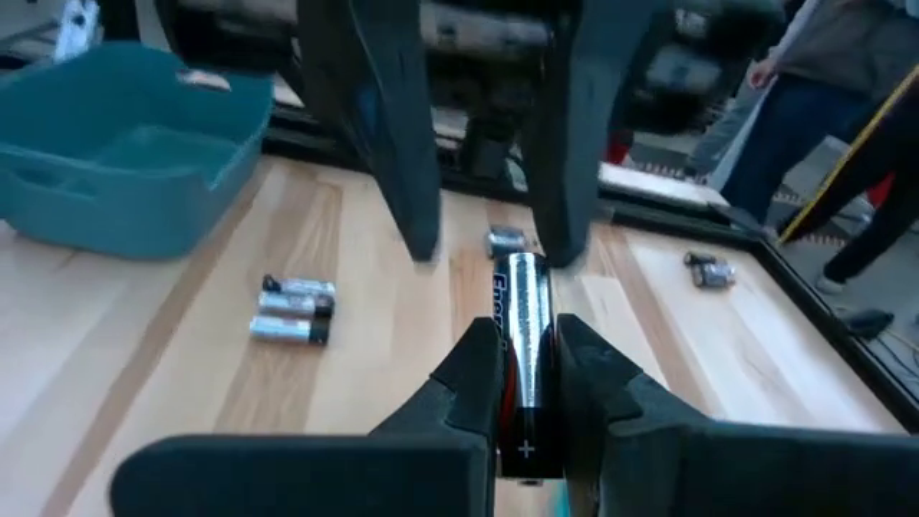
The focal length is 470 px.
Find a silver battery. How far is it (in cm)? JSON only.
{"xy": [282, 303], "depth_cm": 31.4}
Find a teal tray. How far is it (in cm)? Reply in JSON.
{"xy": [132, 131], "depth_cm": 43.7}
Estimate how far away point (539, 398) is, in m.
0.095
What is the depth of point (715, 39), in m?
0.155
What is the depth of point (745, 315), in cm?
47.7
